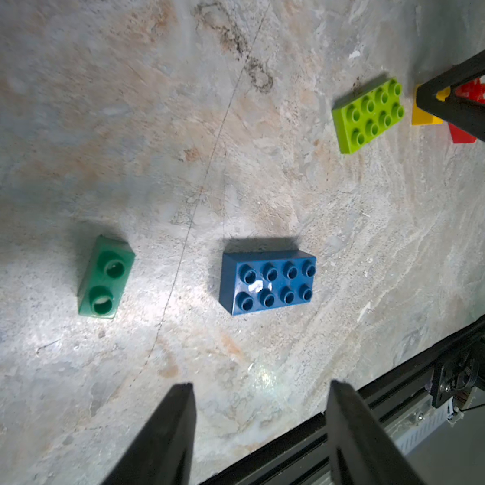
Q1. To come at the lime green brick located at 373,112 from its side facing away from the gripper, should you approach it from its left or right, in the camera's view?
(1) right (2) left
A1. 1

Q2. In a Cartesian frame with y pointing up over the image, would subtracting the y of the lime green brick located at 373,112 from the y of the blue brick located at 266,279 give a positive or negative number?
(1) positive (2) negative
A2. 2

Q3. If the lime green brick located at 373,112 were shoved to the right across the picture, would it head toward the middle or the edge?
(1) the edge (2) the middle
A3. 1

